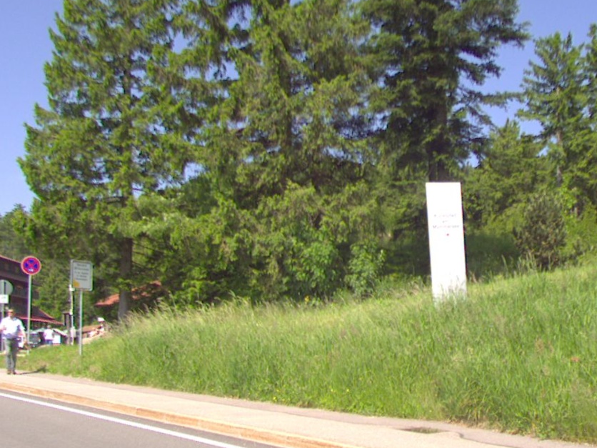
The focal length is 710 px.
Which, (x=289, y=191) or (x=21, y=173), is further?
(x=21, y=173)

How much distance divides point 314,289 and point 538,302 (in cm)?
1366

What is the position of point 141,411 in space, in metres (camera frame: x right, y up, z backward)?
(-2.43, -2.81, -11.02)

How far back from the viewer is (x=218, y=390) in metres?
13.9

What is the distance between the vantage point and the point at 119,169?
96.6 ft

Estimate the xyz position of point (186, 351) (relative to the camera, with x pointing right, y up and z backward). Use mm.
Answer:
(-2392, -2690, -15426)

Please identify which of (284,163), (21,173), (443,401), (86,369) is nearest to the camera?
(443,401)

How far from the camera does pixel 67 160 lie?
29910 millimetres

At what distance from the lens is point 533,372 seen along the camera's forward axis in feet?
29.1

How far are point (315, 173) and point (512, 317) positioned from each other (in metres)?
16.6

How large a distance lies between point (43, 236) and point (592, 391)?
24.7 metres

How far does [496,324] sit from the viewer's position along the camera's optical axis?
32.4 ft

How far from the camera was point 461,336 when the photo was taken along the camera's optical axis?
33.4ft

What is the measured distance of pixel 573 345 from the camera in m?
8.99

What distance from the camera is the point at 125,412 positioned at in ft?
37.5

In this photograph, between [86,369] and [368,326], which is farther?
[86,369]

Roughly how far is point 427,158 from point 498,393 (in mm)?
17380

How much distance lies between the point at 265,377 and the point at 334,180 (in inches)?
578

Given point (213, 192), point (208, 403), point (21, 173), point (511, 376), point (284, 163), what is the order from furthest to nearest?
point (21, 173) > point (213, 192) > point (284, 163) > point (208, 403) > point (511, 376)

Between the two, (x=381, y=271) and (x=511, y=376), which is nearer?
(x=511, y=376)

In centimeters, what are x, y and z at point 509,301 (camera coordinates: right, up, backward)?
(338, -118, -1111)

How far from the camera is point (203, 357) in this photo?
1480 centimetres

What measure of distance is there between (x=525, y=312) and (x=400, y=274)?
55.7 ft
